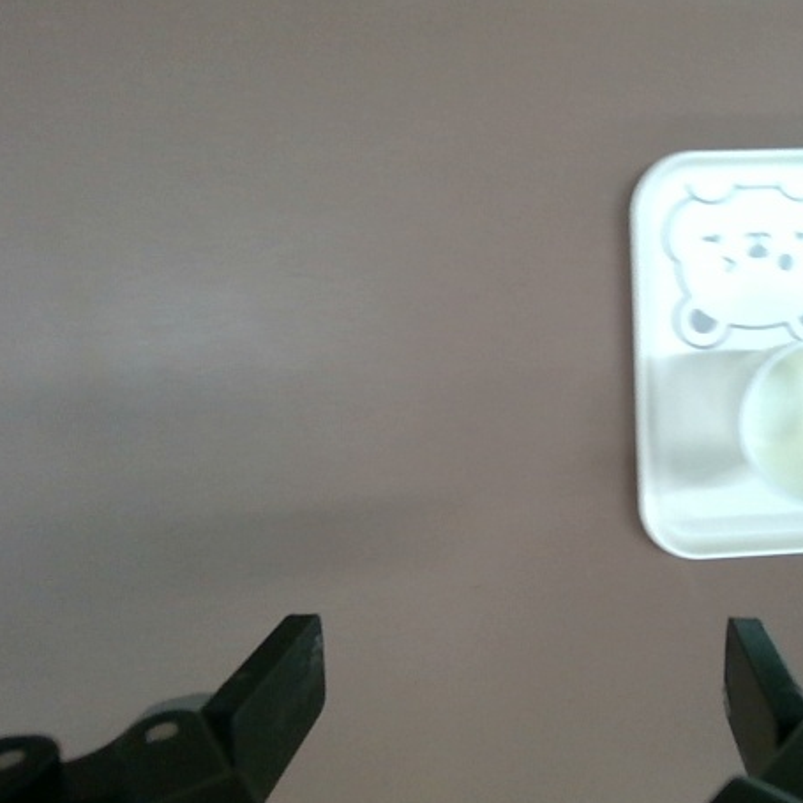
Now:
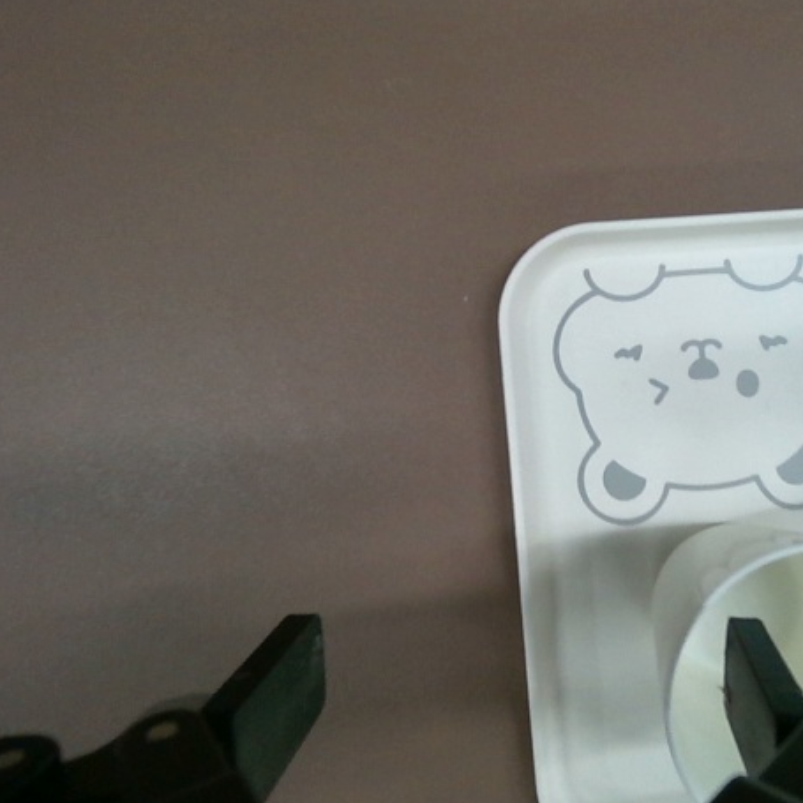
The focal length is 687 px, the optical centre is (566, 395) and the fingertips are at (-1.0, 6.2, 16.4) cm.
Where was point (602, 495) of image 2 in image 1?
[689, 329]
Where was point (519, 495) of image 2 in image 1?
[640, 325]
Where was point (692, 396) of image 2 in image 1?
[750, 268]
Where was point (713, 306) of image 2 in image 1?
[767, 210]
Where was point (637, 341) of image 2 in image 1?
[717, 231]
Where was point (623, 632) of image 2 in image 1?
[698, 416]
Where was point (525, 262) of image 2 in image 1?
[647, 175]
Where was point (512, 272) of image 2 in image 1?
[639, 182]
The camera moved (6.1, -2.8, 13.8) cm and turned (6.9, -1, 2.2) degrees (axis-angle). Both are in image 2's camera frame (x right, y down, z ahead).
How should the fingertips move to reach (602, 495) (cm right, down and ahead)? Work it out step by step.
Same point in image 1: (689, 329)
Lens distortion: small
With the camera's turn undone = (689, 329) rotated by (-6.9, 1, -2.2) degrees = (700, 407)
Disparity in x = 700 - 602 = 98 px
Pixels from centre = 700 - 566 = 134 px
Depth = (focal length * move right - pixels from centre * move ahead) / disparity = (687 * 6.1 - 134 * 13.8) / 98 = (4190.7 - 1849.2) / 98 = 2341.5 / 98 = 23.9 cm
Right of the camera = (x - centre x) * depth / focal length = (602 - 566) * 23.9 / 687 = 1.3 cm
Down from the camera = (y - centre y) * depth / focal length = (495 - 395) * 23.9 / 687 = 3.5 cm
From the fingertips = (right, down, depth) - fingertips = (1.3, 3.5, 23.9) - (-1.0, 6.2, 16.4) = (2.3, -2.7, 7.5) cm
Would the fingertips close on that exact spot? no
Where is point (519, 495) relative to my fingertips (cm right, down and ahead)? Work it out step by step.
Same point in image 1: (640, 325)
Lens distortion: small
With the camera's turn undone = (640, 325) rotated by (-6.9, 1, -2.2) degrees = (651, 405)
Disparity in x = 651 - 519 = 132 px
Pixels from centre = 651 - 566 = 85 px
Depth = (focal length * move right - pixels from centre * move ahead) / disparity = (687 * 6.1 - 85 * 13.8) / 132 = (4190.7 - 1173) / 132 = 3017.7 / 132 = 22.9 cm
Right of the camera = (x - centre x) * depth / focal length = (519 - 566) * 22.9 / 687 = -1.6 cm
Down from the camera = (y - centre y) * depth / focal length = (495 - 395) * 22.9 / 687 = 3.3 cm
From the fingertips = (right, down, depth) - fingertips = (-1.6, 3.3, 22.9) - (-1.0, 6.2, 16.4) = (-0.6, -2.9, 6.5) cm
Would the fingertips close on that exact spot? no
